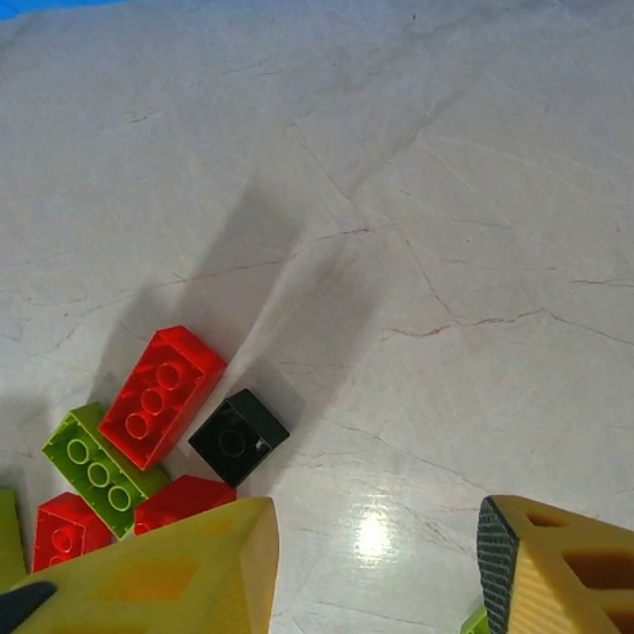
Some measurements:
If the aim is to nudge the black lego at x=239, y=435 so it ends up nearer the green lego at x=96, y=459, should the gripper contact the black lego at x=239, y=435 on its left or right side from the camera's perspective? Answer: right
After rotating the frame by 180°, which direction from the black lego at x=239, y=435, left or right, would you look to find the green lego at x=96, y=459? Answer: right
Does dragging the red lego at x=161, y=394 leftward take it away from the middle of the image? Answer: yes
